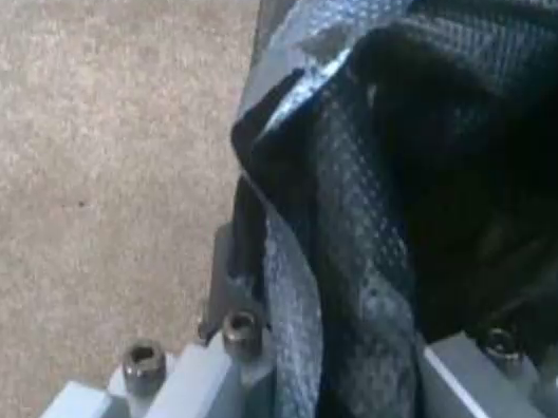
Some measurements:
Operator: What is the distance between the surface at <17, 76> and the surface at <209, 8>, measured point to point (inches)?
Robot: The distance is about 8.3 in.
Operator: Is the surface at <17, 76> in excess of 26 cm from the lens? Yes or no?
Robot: Yes
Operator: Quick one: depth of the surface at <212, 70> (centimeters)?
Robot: About 54.6 cm.
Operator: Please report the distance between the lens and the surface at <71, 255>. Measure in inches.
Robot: The surface at <71, 255> sits about 17.5 in away.
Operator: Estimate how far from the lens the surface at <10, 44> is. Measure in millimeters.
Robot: Estimated at 494 mm.
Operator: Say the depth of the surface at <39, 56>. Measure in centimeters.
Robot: It's about 49.9 cm away.
